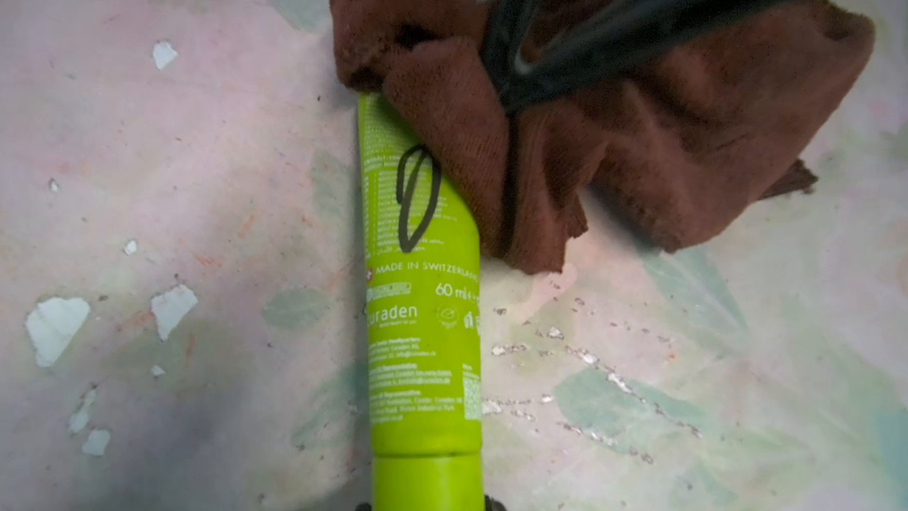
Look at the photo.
Input: How much further along its pointing direction must the tool tip go to reach the level of the toothpaste tube at pixel x=423, y=356 in mm?
Output: 9mm
Input: Q: Based on the wrist camera image, which vertical direction must the end effector shift to point directly at the toothpaste tube at pixel x=423, y=356?
Output: Up
